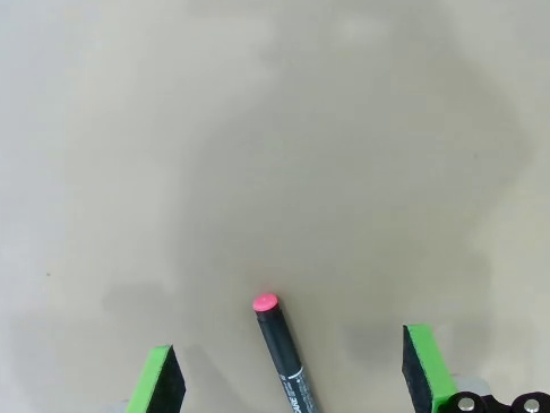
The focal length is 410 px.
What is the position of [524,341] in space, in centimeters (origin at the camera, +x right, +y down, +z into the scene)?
(11.1, 5.9, 15.3)

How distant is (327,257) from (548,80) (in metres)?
0.104

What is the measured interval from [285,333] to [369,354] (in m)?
0.039

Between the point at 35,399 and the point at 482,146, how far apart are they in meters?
0.248

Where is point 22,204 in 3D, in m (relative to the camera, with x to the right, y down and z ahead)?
(-0.103, -0.002, 0.146)

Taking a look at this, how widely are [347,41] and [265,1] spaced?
1.13 inches

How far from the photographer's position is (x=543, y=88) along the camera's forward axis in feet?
0.394

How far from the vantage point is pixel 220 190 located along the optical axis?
0.140 metres

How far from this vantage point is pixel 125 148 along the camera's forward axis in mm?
137

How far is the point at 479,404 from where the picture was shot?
8.9 cm

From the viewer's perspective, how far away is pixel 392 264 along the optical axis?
145 mm

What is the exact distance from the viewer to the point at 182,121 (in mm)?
133

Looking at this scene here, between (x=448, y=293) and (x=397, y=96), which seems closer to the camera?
(x=397, y=96)

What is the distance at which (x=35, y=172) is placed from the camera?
0.465 feet

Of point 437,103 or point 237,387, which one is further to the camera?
point 237,387

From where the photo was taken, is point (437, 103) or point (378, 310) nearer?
point (437, 103)

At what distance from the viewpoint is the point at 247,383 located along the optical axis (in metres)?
0.167
